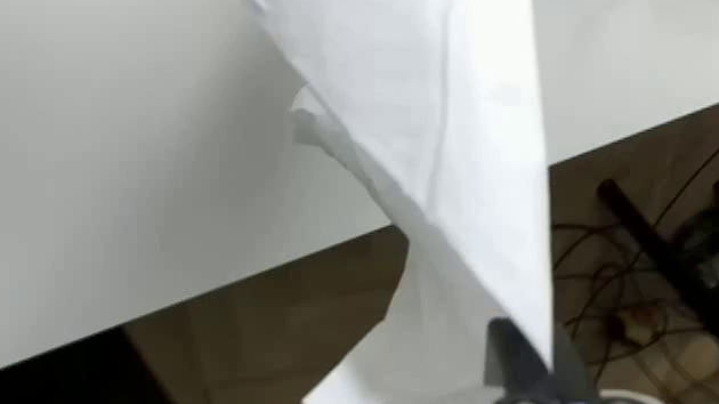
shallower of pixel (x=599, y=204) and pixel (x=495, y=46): pixel (x=495, y=46)
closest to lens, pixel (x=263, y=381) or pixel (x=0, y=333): pixel (x=0, y=333)
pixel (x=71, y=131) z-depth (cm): 53.2
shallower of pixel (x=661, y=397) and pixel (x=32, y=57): pixel (x=32, y=57)
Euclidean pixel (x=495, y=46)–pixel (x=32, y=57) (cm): 39.9
